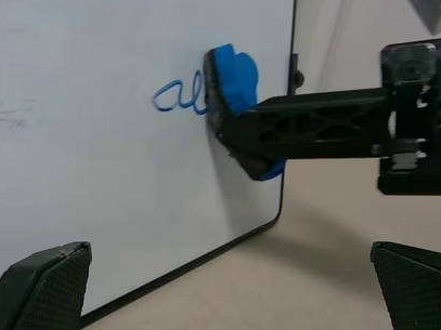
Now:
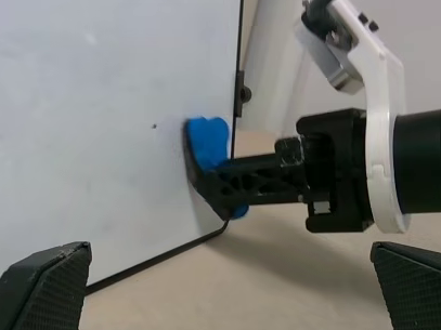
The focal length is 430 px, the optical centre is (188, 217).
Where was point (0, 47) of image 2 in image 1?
[87, 24]
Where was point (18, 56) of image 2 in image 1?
[102, 34]
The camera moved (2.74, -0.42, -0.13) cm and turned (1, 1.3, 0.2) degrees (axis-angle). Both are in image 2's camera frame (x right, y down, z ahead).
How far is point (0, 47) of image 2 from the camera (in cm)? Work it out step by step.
Match in image 1: (87, 24)
Lens distortion: small
Without the rotation = (87, 24) rotated by (-1, -1.3, -0.2) degrees = (77, 32)
Disparity in x = 77 - 0 = 77 px
Pixels from centre = 77 - 188 = -111 px
Depth = (focal length * move right - pixels from centre * move ahead) / disparity = (430 * 2.74 - (-111) * (-0.13)) / 77 = (1178.2 - 14.43) / 77 = 1163.77 / 77 = 15.1 cm
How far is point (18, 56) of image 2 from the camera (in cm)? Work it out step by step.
Match in image 1: (102, 34)
Lens distortion: small
Without the rotation = (102, 34) rotated by (-1, -1.3, -0.2) degrees = (92, 42)
Disparity in x = 92 - 18 = 74 px
Pixels from centre = 92 - 188 = -96 px
Depth = (focal length * move right - pixels from centre * move ahead) / disparity = (430 * 2.74 - (-96) * (-0.13)) / 74 = (1178.2 - 12.48) / 74 = 1165.72 / 74 = 15.8 cm
